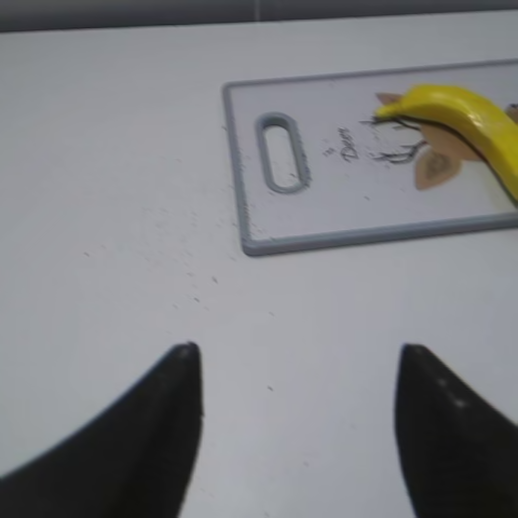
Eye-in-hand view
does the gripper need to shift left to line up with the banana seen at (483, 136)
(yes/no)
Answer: No.
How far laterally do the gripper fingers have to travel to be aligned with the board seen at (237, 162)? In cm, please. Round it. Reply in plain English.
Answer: Compared with the fingertips, the board seen at (237, 162) sits off to the side by 5 centimetres to the left.
